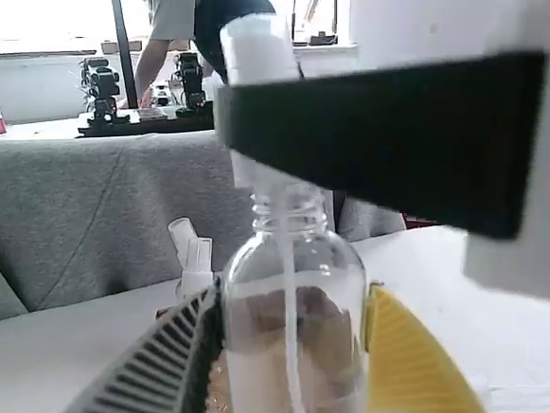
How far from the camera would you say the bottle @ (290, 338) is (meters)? Roughly 0.111 m from the viewpoint.
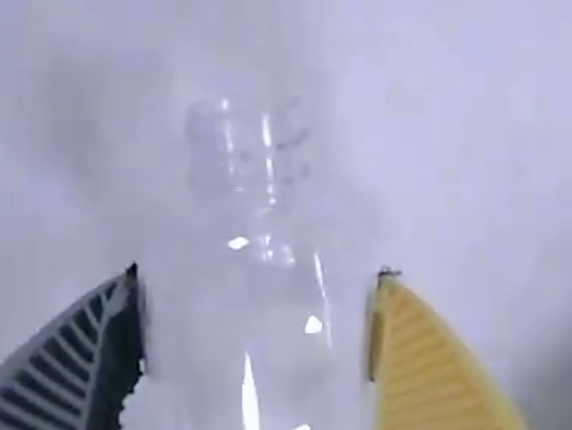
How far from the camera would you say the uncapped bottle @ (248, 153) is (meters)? Roughly 0.144 m from the viewpoint.
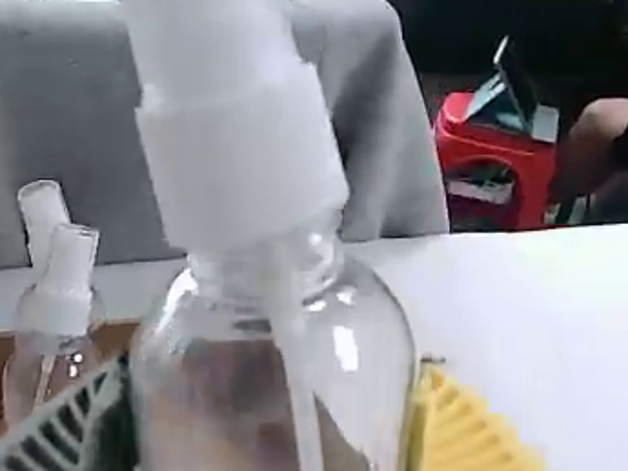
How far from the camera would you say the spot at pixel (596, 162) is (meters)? Roughly 1.617 m from the viewpoint.
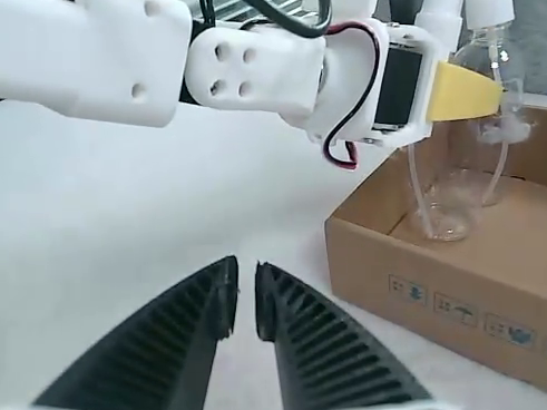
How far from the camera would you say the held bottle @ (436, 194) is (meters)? Roughly 0.320 m from the viewpoint.
